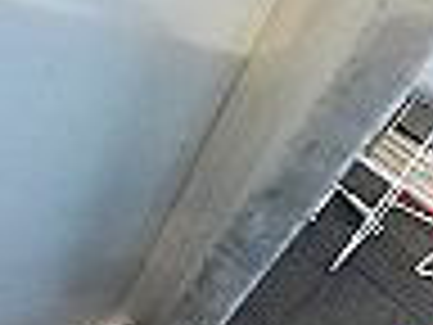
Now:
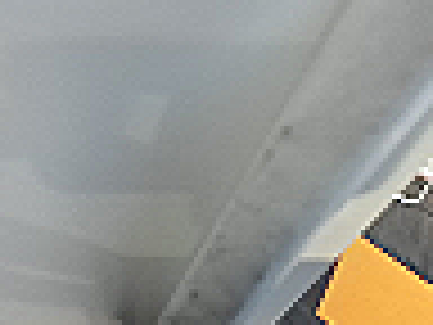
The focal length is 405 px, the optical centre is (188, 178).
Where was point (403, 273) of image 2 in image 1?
out of view
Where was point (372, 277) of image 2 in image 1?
out of view
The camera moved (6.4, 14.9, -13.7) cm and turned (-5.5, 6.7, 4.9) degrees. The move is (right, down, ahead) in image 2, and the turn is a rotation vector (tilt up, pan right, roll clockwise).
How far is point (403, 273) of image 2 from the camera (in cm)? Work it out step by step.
Same point in image 1: out of view, so can't triangulate
Estimated depth: about 185.1 cm
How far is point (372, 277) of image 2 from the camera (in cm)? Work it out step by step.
Same point in image 1: out of view, so can't triangulate
Estimated depth: about 174.1 cm
